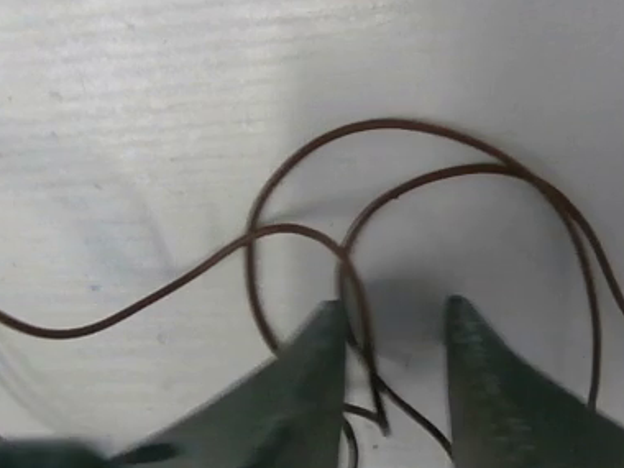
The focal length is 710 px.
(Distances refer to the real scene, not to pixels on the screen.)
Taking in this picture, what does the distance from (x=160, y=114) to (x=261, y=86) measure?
0.87 inches

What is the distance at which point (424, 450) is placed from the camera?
0.552 feet

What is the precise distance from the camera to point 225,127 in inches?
5.81

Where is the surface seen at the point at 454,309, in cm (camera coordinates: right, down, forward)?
(2.8, 1.5, 13.4)

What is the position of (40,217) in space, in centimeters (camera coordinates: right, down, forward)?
(-5.8, -0.4, 16.1)

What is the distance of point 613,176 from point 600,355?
0.135ft

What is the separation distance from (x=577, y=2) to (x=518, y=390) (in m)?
0.078

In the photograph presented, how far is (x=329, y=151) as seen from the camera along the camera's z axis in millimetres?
146

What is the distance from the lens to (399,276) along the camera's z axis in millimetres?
153

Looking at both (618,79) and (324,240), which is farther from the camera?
(324,240)

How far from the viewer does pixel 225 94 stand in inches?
5.72

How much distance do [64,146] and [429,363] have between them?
0.299 feet

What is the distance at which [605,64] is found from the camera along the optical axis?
13.2 centimetres

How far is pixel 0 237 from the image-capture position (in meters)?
0.164

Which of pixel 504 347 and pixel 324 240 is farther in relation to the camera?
pixel 324 240

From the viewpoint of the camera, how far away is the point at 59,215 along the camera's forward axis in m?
0.160

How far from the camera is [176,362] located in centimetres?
16.9

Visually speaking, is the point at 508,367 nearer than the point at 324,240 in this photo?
Yes

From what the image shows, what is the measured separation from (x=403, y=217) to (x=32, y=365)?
3.74 inches

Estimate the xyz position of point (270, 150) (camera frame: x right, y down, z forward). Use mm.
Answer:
(-8, -17, 148)

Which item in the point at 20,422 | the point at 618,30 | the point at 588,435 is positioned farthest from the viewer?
the point at 20,422

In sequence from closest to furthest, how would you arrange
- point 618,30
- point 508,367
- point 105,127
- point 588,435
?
1. point 588,435
2. point 508,367
3. point 618,30
4. point 105,127

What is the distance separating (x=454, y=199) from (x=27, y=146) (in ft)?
0.294
